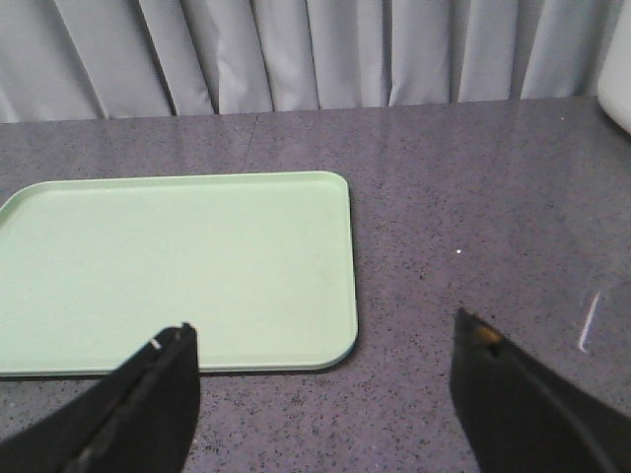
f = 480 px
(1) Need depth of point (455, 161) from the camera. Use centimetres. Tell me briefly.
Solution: Point (455, 161) has a depth from the camera of 57.8 centimetres.
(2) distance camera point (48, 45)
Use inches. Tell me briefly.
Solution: The distance from the camera to point (48, 45) is 26.9 inches.
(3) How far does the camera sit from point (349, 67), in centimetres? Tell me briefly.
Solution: In this image, the depth of point (349, 67) is roughly 69.5 centimetres.
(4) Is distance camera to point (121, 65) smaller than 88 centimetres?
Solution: yes
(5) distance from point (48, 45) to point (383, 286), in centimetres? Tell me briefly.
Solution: The 3D distance between point (48, 45) and point (383, 286) comes to 58.7 centimetres.
